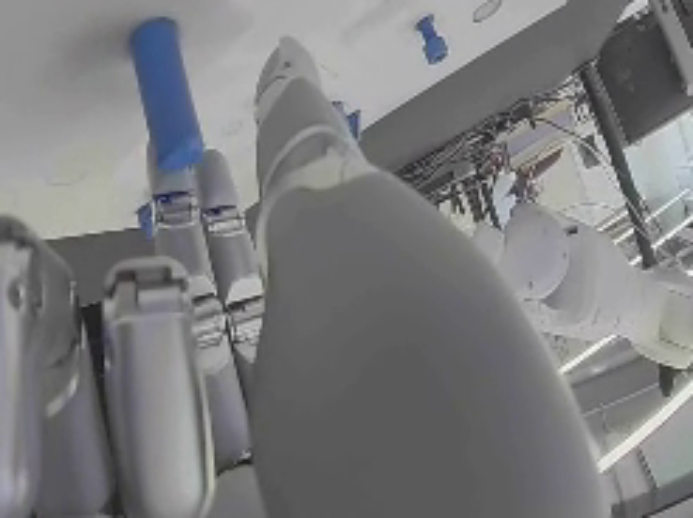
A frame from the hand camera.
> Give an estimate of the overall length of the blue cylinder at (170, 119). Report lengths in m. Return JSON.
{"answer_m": 0.043}
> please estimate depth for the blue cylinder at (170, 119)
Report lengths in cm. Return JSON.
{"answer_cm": 10.6}
